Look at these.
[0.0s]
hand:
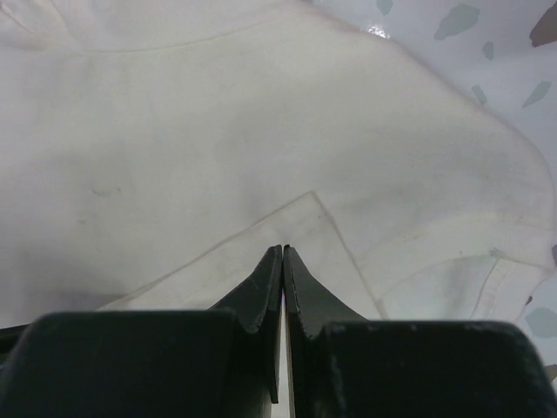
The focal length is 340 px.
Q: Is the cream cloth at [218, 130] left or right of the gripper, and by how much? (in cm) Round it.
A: 3 cm to the left.
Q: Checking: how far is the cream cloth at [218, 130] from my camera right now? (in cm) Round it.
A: 19 cm.
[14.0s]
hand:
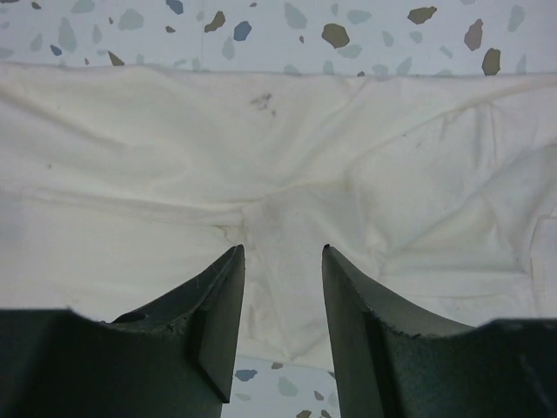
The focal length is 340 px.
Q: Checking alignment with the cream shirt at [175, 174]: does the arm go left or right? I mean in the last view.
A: Left.
